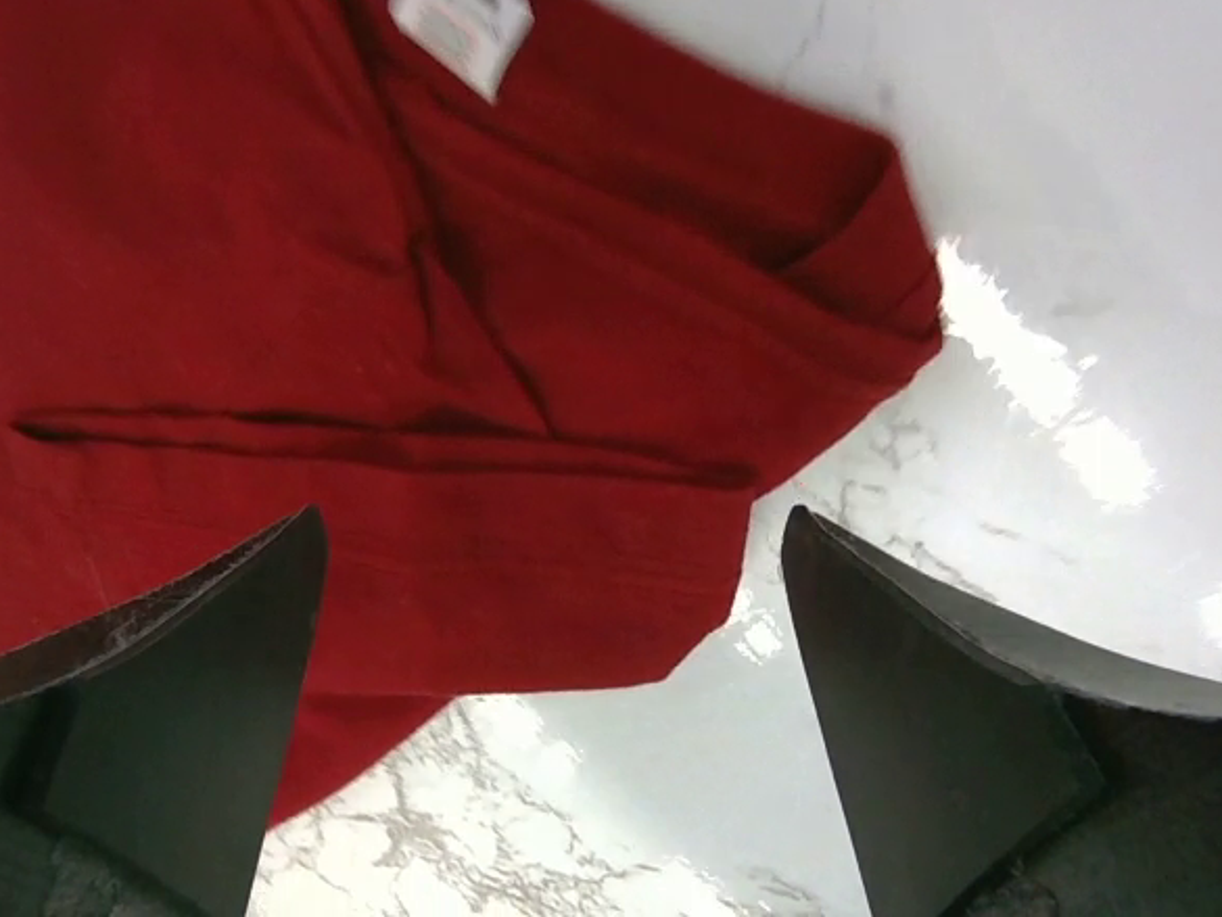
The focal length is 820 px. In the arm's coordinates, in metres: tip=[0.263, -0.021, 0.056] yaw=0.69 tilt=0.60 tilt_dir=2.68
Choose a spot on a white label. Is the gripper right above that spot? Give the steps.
White label: pixel (452, 3)
Where the gripper would land: (597, 457)
Gap right in the image: about -0.032 m
Gap up in the image: about 0.094 m
Image right, in the arm's axes = (cos(yaw), sin(yaw)) = (cos(0.69), sin(0.69)) = (0.771, 0.637)
Image up, in the arm's axes = (-sin(yaw), cos(yaw)) = (-0.637, 0.771)
Move = gap right * image right + gap up * image up = -0.032 * (0.771, 0.637) + 0.094 * (-0.637, 0.771) = (-0.085, 0.052) m
New position = tip + move = (0.263, -0.021) + (-0.085, 0.052) = (0.178, 0.031) m
Distance to move = sqrt((-0.085)^2 + 0.052^2) = 0.100 m
Lined up (within 0.02 m)? 0.100 >= 0.02, so no
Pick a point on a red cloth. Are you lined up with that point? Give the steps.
Red cloth: pixel (239, 270)
Where the gripper would land: (597, 457)
Gap right in the image: about -0.085 m
Gap up in the image: about 0.039 m
Image right, in the arm's axes = (cos(yaw), sin(yaw)) = (cos(0.69), sin(0.69)) = (0.771, 0.637)
Image up, in the arm's axes = (-sin(yaw), cos(yaw)) = (-0.637, 0.771)
Move = gap right * image right + gap up * image up = -0.085 * (0.771, 0.637) + 0.039 * (-0.637, 0.771) = (-0.090, -0.024) m
New position = tip + move = (0.263, -0.021) + (-0.090, -0.024) = (0.173, -0.045) m
Distance to move = sqrt((-0.090)^2 + (-0.024)^2) = 0.093 m
Lined up (within 0.02 m)? 0.093 >= 0.02, so no
